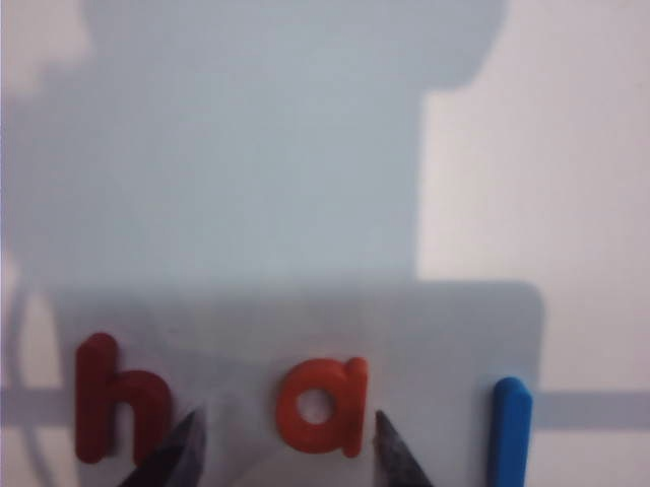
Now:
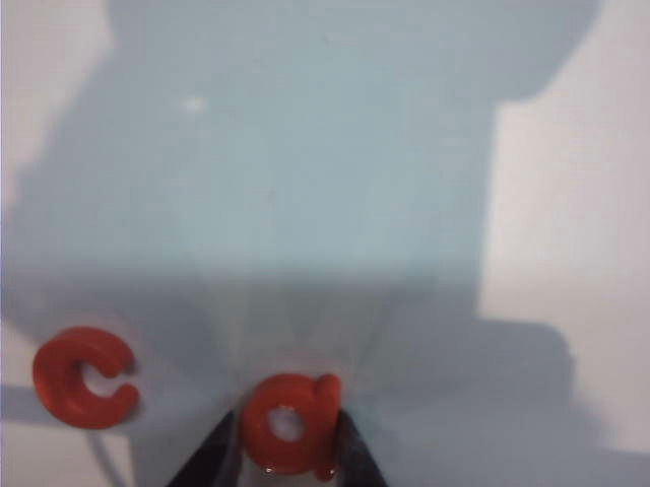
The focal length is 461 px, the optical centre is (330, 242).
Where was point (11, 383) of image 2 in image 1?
out of view
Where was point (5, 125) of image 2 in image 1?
out of view
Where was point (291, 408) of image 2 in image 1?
moved
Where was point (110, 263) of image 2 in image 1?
out of view
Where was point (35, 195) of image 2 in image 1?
out of view
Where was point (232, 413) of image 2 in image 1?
on the gripper
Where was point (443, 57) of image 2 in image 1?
out of view
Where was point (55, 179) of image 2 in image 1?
out of view
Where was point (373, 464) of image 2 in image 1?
on the gripper
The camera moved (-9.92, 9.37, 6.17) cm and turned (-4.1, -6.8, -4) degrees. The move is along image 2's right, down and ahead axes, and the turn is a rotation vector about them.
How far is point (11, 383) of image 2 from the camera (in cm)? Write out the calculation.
Match in image 1: out of view, so can't triangulate
Depth ≈ 11.1 cm
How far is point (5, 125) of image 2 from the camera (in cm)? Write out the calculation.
Match in image 1: out of view, so can't triangulate
Depth ≈ 9.2 cm
